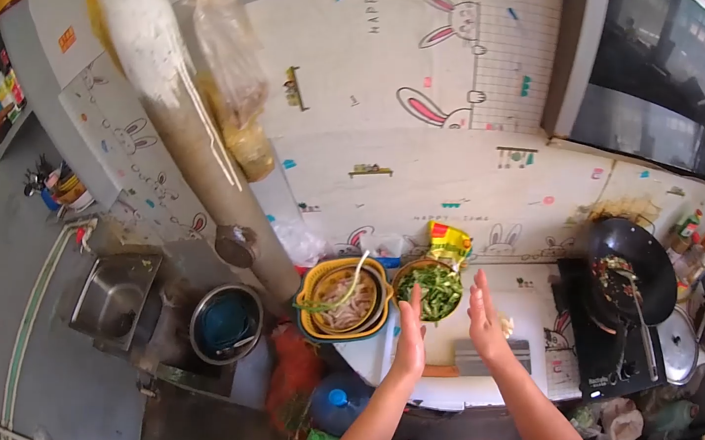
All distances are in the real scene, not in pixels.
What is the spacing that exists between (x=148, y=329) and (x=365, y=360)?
0.938 m

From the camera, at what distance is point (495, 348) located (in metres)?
0.337

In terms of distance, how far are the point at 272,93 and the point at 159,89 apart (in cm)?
23.4

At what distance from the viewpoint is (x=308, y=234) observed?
83.7 cm

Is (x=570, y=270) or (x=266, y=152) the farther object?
(x=570, y=270)

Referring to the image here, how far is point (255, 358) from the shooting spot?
45.04 inches

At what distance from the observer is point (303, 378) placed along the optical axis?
3.800ft

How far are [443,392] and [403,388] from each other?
1.288ft

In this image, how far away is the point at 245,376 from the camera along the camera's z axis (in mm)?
1075

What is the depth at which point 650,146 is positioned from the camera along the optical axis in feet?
3.686

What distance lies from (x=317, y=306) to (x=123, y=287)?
3.320 ft

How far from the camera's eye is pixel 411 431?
109.7 cm

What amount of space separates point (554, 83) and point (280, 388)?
135.0 cm

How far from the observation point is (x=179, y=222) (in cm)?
91.0

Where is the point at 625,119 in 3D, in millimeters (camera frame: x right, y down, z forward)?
(1591, -686, 1197)

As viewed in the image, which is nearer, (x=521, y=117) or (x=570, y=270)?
(x=521, y=117)

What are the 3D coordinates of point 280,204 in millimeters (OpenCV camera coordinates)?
(-189, -43, 788)

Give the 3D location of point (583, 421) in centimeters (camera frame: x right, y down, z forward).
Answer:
(101.7, 85.5, 82.4)

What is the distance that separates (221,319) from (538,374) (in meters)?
1.169

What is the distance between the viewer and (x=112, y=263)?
115.2cm
